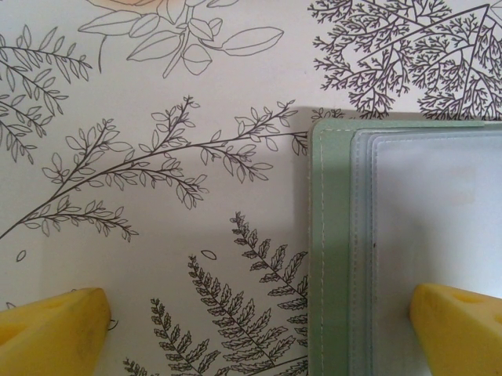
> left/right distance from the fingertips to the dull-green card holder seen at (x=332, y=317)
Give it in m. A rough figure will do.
right: 0.02 m
